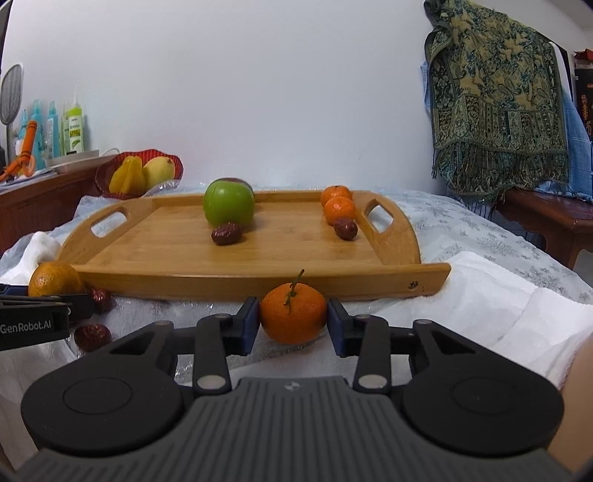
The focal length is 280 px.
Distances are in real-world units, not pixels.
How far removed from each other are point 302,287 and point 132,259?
0.642 feet

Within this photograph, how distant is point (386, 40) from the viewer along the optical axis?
0.627 meters

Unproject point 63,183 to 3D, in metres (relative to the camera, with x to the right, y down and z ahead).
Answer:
(-0.498, -0.115, 0.435)

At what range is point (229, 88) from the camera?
69.0cm

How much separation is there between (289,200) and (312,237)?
14.6 cm

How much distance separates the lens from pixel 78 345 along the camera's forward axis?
134 millimetres

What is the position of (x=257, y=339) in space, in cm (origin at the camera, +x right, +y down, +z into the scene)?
(-2.3, 6.5, 16.6)

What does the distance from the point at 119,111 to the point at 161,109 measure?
16.6cm

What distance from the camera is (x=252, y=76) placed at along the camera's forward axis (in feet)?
2.222

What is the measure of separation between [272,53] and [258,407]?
32.23 inches

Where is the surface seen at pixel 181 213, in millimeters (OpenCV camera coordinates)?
(-164, -33, 378)

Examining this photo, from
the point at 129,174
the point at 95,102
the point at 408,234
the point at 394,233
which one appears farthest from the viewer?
the point at 95,102

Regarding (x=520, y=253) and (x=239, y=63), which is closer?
(x=520, y=253)

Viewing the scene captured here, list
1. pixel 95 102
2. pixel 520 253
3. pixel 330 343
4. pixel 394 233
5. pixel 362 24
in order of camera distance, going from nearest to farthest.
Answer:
pixel 330 343, pixel 394 233, pixel 520 253, pixel 362 24, pixel 95 102

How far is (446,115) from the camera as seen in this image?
647mm

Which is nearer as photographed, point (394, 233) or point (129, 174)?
point (394, 233)

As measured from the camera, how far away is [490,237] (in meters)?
0.318

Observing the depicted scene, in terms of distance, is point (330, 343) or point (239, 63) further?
point (239, 63)

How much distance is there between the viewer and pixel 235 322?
0.336 ft

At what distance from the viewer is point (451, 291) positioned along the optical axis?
19.0cm

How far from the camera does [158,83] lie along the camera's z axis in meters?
0.674

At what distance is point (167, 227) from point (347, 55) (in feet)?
2.214

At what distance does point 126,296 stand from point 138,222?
7.41 inches
